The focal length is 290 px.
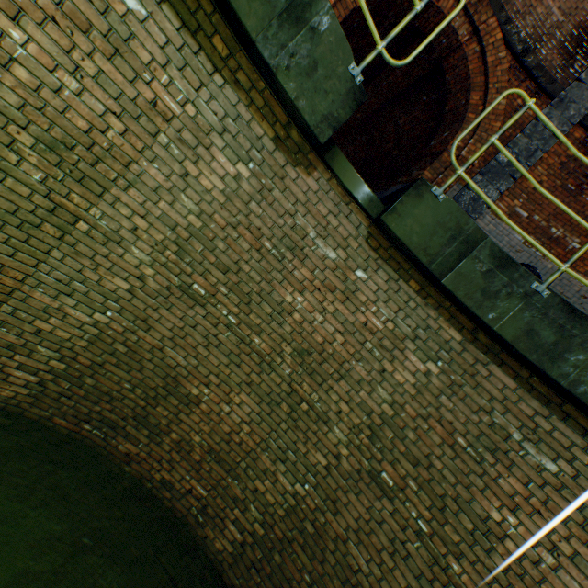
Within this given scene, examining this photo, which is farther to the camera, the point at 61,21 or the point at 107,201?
the point at 107,201

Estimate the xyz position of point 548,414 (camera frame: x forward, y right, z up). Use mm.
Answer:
(3043, 2639, -1250)

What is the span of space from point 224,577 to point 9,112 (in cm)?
524

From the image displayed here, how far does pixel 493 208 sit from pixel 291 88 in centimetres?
237

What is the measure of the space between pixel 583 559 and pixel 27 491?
5.99m

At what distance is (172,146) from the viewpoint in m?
2.72

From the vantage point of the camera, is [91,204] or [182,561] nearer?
[91,204]

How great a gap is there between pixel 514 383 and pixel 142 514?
4.83m

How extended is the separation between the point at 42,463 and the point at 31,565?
1.63m

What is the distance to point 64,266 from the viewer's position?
2.84 metres

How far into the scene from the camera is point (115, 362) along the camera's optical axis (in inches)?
134

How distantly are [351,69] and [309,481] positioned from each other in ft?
14.6

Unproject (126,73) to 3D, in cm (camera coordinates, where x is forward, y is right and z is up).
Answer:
(232, -132, 174)

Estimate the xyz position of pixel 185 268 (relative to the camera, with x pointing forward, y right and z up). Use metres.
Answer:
(3.24, -1.20, 0.28)

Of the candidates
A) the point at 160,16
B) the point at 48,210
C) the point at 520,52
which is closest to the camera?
the point at 160,16

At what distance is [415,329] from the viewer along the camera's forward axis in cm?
354

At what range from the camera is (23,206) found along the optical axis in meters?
2.46

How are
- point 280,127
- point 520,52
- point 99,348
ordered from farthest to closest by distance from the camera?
point 520,52 > point 99,348 > point 280,127

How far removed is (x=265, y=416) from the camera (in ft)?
12.2

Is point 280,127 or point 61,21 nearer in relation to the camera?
point 61,21

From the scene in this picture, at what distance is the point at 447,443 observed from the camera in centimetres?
328

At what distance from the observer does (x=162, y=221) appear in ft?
9.77

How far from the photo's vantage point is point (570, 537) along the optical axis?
8.79ft
